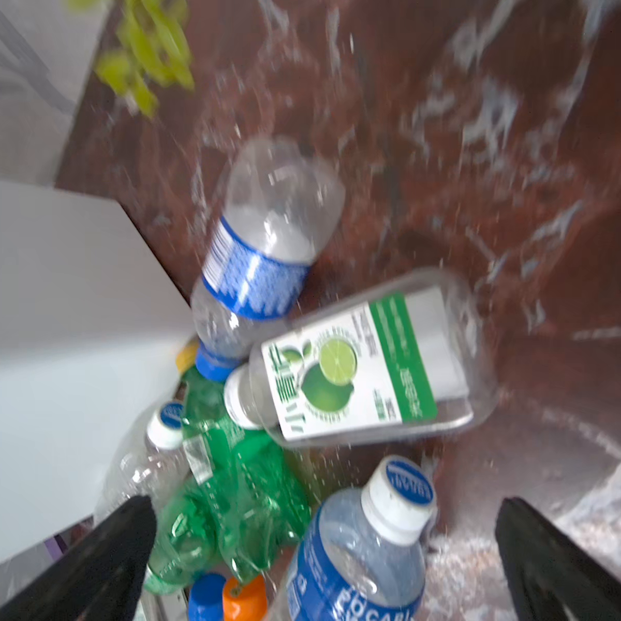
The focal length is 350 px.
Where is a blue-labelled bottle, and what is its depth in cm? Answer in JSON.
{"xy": [276, 225], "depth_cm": 18.0}
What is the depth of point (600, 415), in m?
0.145
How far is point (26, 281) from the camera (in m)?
0.239
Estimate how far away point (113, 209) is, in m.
0.355
